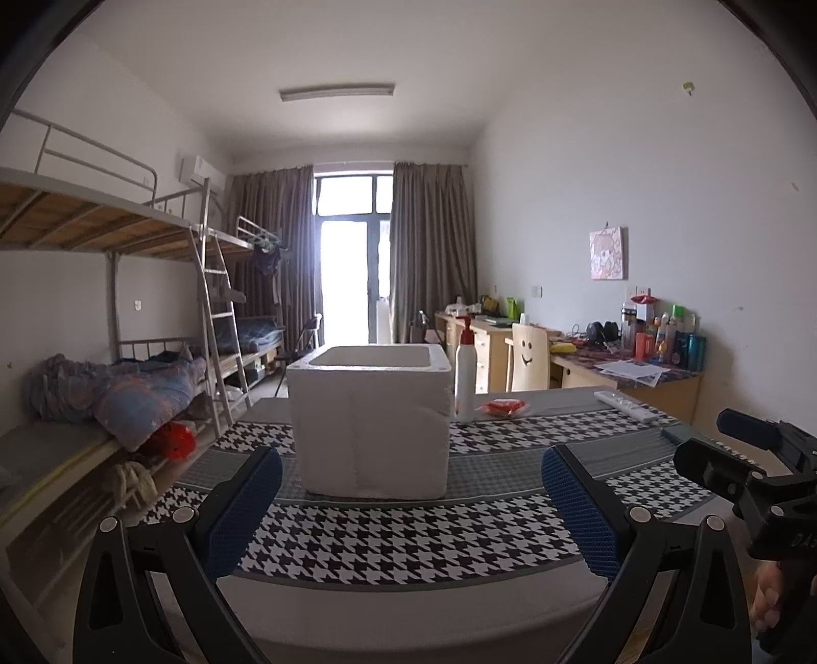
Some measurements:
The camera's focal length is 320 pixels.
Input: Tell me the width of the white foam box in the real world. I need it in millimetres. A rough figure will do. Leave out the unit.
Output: 174
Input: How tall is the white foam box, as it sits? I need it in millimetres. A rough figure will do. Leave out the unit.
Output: 161
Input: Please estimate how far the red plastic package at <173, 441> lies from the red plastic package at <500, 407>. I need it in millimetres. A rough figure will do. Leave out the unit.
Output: 1841
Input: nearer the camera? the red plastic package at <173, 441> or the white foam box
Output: white foam box
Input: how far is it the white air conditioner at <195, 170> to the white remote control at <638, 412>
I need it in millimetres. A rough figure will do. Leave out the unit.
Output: 3972
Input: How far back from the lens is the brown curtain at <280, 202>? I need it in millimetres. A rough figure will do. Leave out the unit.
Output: 3555
